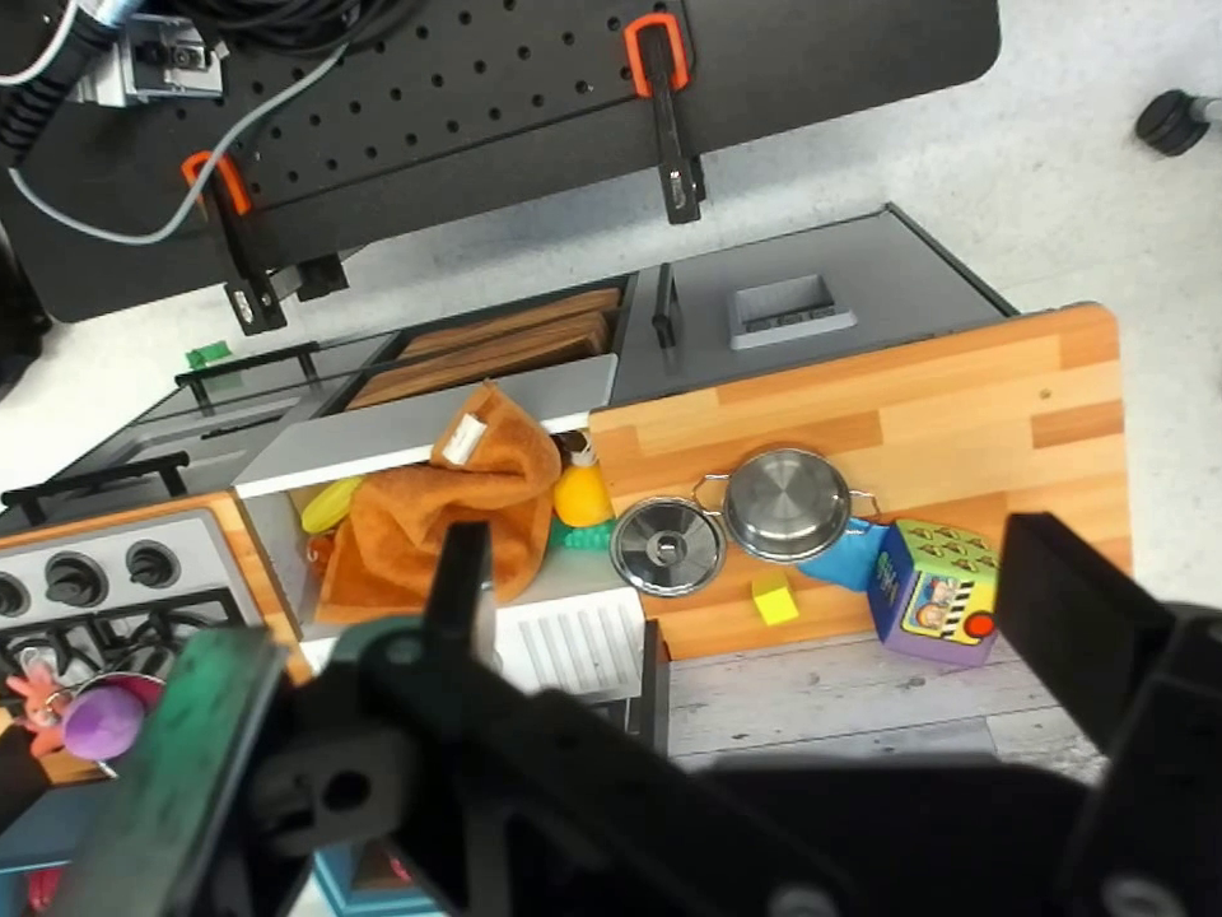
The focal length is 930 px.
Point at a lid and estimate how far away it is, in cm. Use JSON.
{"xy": [663, 539], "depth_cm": 78.3}
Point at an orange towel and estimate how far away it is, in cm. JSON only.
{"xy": [409, 501], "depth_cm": 79.8}
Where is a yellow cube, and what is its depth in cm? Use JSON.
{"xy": [772, 590], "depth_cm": 77.4}
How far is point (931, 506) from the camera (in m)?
0.756
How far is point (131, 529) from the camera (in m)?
0.817
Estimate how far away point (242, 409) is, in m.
1.092
